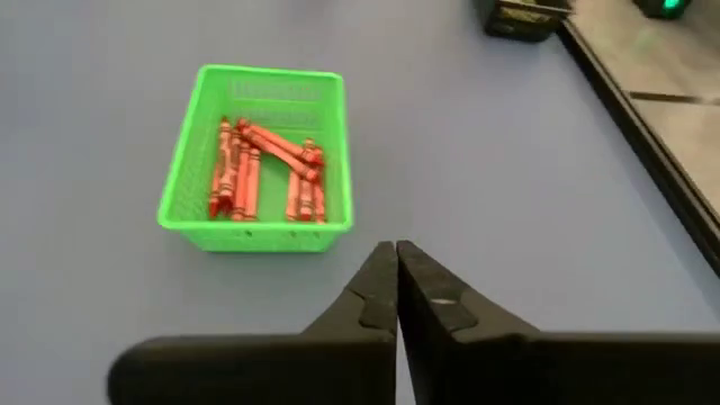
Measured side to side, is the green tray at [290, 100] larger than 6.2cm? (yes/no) yes
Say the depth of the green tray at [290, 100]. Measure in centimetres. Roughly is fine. roughly 31cm
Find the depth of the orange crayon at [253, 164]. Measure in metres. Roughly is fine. roughly 0.30m
